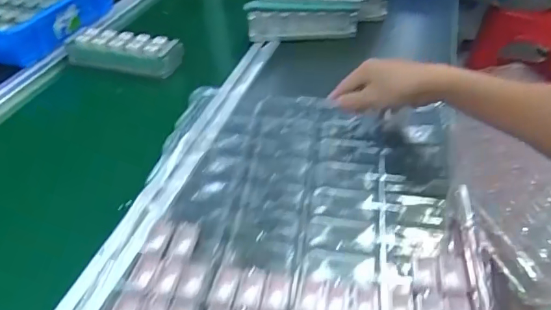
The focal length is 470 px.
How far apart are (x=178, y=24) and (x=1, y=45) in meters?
0.76

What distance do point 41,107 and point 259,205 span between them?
19.53 inches

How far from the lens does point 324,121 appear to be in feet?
2.12

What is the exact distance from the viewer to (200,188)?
1.808 ft

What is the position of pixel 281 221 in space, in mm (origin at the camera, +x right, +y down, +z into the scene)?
(6, 70, 513)

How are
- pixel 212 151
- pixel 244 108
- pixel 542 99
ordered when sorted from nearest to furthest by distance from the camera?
pixel 542 99, pixel 212 151, pixel 244 108

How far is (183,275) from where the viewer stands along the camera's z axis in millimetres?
455

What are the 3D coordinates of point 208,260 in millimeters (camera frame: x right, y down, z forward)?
(-65, 102, 468)

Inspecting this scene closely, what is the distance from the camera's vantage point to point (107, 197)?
34.85 inches

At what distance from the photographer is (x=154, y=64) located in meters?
0.77

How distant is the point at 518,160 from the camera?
853mm

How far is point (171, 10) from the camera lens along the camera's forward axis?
1.37m

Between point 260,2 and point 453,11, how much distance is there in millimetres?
491

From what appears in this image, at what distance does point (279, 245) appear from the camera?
485 mm

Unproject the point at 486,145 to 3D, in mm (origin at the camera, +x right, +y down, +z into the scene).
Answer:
(376, -17, 844)

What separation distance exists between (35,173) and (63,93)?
6.37 inches

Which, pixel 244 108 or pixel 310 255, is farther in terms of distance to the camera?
pixel 244 108

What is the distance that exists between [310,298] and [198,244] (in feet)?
0.40

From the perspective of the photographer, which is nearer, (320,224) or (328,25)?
(320,224)

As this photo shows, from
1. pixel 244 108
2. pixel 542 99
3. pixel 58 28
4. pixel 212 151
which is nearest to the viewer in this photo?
pixel 542 99

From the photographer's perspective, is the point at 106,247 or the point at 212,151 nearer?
the point at 106,247

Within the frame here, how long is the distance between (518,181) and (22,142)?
34.32 inches

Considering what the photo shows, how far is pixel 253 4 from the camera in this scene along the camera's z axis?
808 mm
